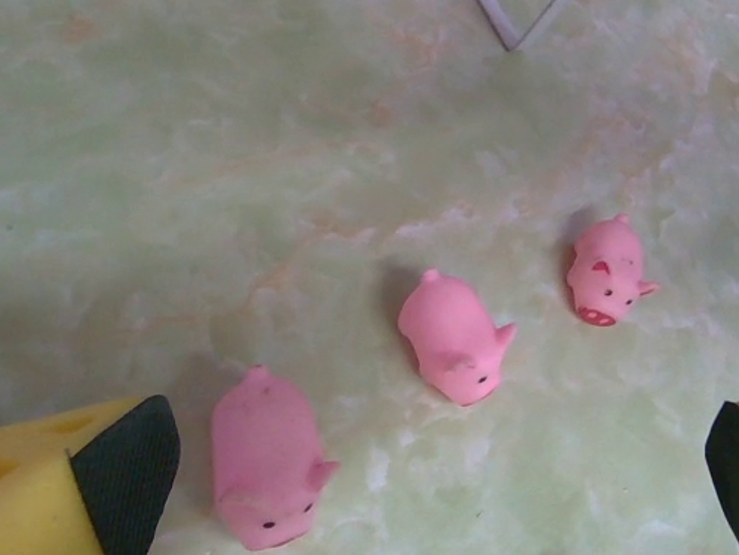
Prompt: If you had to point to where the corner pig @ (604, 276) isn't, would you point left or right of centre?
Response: Left.

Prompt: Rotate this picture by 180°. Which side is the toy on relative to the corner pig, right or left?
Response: Right.

